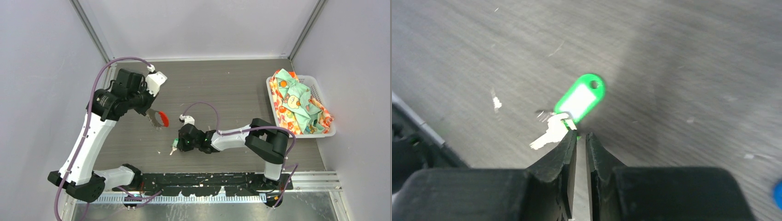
the green-headed key @ <580, 97> depth along approach from fingertips - 17 millimetres.
